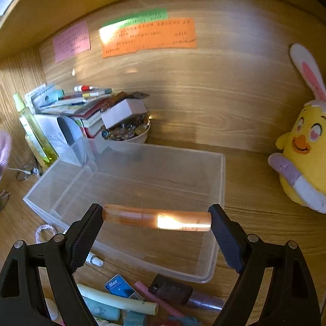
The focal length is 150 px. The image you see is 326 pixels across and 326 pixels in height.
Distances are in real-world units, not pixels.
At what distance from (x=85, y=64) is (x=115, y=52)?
9.5 cm

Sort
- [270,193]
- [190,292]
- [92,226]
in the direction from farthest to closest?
[270,193] → [190,292] → [92,226]

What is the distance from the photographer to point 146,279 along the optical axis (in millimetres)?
150

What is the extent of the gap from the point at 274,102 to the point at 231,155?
0.150 m

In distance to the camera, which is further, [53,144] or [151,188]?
[53,144]

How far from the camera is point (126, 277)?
0.152 m

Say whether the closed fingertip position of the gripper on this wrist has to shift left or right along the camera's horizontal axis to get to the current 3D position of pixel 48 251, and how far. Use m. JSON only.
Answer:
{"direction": "left", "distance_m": 0.049}

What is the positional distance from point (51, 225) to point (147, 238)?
0.572 ft

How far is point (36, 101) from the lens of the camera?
0.930ft

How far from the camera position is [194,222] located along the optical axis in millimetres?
103

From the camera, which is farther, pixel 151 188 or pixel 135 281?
pixel 151 188

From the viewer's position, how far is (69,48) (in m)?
0.269

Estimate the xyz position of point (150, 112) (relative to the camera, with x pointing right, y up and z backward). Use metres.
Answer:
(-0.027, 0.116, -0.340)

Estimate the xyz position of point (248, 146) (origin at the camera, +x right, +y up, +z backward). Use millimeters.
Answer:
(193, 38, -312)

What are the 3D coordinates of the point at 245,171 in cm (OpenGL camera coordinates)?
(16.1, -1.6, -27.3)

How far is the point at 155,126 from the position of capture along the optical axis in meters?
0.360

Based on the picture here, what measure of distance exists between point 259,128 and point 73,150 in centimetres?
37.1

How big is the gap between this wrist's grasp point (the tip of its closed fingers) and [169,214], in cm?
2.4

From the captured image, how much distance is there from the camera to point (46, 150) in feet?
0.993

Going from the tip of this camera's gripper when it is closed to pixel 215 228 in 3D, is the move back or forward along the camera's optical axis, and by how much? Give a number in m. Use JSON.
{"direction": "back", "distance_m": 0.033}

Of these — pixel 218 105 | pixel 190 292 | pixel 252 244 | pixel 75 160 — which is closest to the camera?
pixel 252 244

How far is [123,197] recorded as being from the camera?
252mm

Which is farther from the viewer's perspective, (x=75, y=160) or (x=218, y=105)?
(x=218, y=105)

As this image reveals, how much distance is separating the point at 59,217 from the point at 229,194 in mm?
295

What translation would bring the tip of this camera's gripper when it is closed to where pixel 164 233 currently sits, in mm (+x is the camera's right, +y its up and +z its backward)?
(8, -57, -72)

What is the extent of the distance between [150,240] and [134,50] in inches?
13.52

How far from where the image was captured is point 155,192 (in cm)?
25.5
